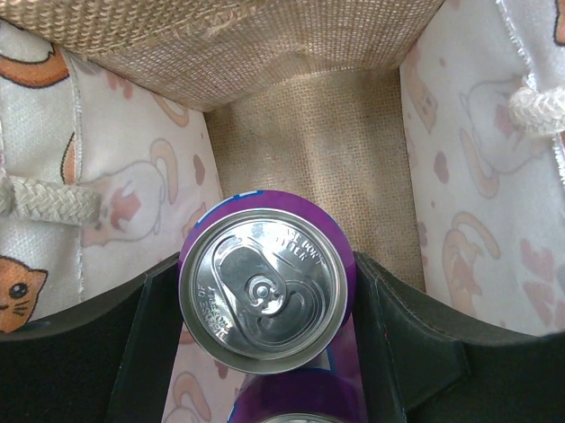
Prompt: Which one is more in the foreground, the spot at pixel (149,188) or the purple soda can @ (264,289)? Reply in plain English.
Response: In the comparison between the spot at pixel (149,188) and the purple soda can @ (264,289), the closer to the camera is the purple soda can @ (264,289).

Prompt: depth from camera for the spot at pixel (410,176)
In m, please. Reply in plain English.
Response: The spot at pixel (410,176) lies at roughly 0.212 metres from the camera.

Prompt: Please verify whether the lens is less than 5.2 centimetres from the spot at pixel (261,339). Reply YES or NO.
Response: NO

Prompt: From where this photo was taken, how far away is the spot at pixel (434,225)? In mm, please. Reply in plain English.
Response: The distance from the camera to the spot at pixel (434,225) is 190 millimetres.

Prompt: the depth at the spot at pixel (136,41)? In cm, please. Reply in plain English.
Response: The range from the camera to the spot at pixel (136,41) is 10.2 centimetres.

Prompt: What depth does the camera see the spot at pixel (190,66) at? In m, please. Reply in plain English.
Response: Relative to the camera, the spot at pixel (190,66) sits at a depth of 0.136 metres.

